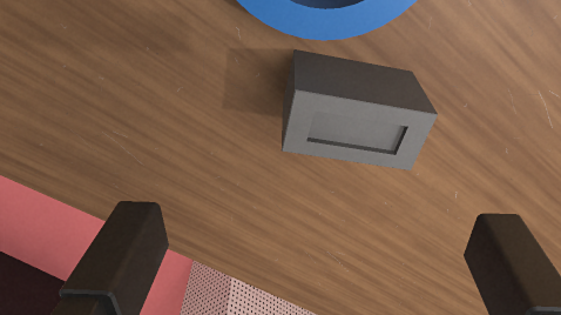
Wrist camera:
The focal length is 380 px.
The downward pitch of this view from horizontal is 52 degrees.
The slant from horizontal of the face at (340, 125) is 0 degrees.
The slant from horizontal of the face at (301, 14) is 0 degrees.
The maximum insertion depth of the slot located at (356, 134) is 3 mm.
